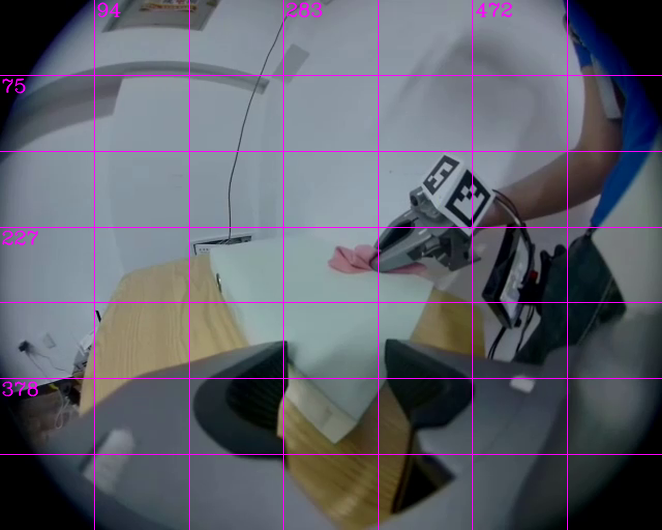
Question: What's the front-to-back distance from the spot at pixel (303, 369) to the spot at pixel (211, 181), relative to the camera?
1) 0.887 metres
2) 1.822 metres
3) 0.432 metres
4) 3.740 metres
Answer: 3

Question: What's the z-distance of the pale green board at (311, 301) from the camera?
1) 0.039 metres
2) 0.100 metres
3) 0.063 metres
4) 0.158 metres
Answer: 4

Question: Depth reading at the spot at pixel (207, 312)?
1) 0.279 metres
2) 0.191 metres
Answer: 2

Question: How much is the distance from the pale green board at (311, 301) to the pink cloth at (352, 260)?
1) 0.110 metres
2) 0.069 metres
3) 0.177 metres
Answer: 1

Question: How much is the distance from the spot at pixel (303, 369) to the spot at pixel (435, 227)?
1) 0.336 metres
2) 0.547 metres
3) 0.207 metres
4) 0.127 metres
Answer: 3

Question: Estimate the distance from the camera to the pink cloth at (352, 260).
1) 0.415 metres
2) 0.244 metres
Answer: 2

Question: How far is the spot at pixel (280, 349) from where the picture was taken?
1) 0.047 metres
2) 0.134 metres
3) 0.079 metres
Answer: 3

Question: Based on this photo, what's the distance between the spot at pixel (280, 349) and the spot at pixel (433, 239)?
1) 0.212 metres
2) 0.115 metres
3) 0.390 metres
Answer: 1

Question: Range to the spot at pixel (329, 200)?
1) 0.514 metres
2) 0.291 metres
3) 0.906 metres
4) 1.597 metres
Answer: 1

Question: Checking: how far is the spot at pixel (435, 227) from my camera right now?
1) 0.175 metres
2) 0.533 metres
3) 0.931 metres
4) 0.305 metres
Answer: 1

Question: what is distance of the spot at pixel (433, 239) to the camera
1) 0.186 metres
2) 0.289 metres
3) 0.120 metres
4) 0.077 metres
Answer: 1

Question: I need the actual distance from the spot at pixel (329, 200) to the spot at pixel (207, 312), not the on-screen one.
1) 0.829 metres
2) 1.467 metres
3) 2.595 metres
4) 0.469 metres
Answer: 4

